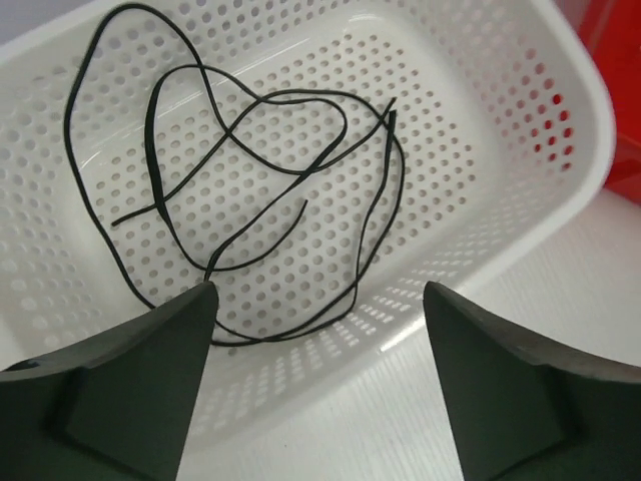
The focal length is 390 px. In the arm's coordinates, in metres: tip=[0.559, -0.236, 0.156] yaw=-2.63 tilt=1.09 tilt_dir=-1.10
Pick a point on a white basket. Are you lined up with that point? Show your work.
White basket: at (493, 80)
Spot straight below the gripper: (305, 308)
Offset right in the picture ≈ 0.135 m
Offset up in the picture ≈ 0.164 m
Picture right, in the arm's axes = (cos(yaw), sin(yaw)) = (cos(-2.63), sin(-2.63)) = (-0.872, -0.490)
Picture up, in the arm's axes = (-sin(yaw), cos(yaw)) = (0.490, -0.872)
Move = offset right × picture right + offset up × picture up = 0.135 × (-0.872, -0.490) + 0.164 × (0.490, -0.872) = (-0.037, -0.209) m
Target = tip + move = (0.559, -0.236) + (-0.037, -0.209) = (0.522, -0.445) m
Distance to move = √((-0.037)² + (-0.209)²) = 0.212 m
Lined up (within 0.02 m)? 0.212 ≥ 0.02, so no
